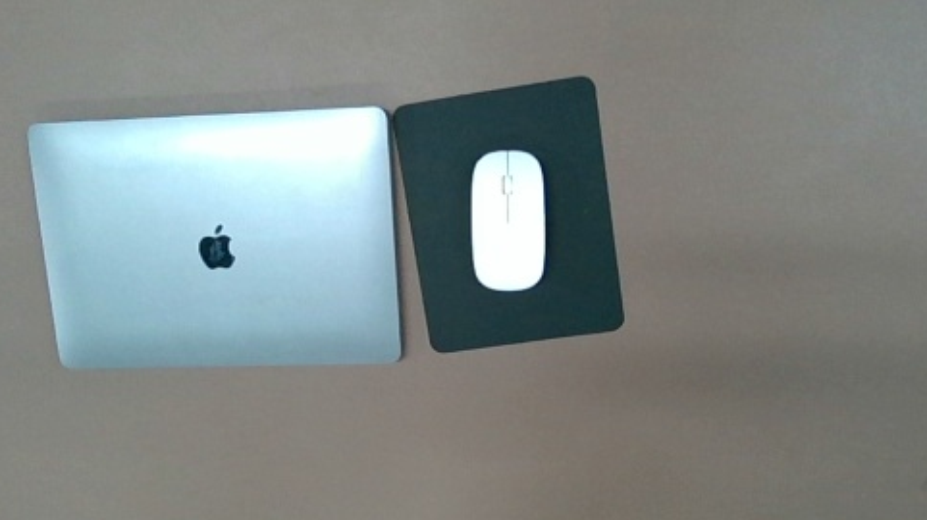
Let me know whether the laptop exceeds 10 centimetres in width. Return a boolean.
True

Quick one: depth of the laptop in cm? Answer in a sentence.
The distance from the camera to the laptop is 62.6 centimetres.

would the mouse be more than 8 centimetres across
Return a boolean.
False

Any idea how far the mouse at <507, 178> is from the laptop at <212, 237> in cm? Answer in a sentence.
The actual distance between the mouse at <507, 178> and the laptop at <212, 237> is close to 25.2 centimetres.

Sanity check: how long is the laptop really in cm? Tell me briefly.
Along its longest axis, the laptop measures 30.5 centimetres.

Tell me how long the mouse is, end to end. Answer in cm. Answer in a sentence.
The physical length of the mouse comes to roughly 11.2 centimetres.

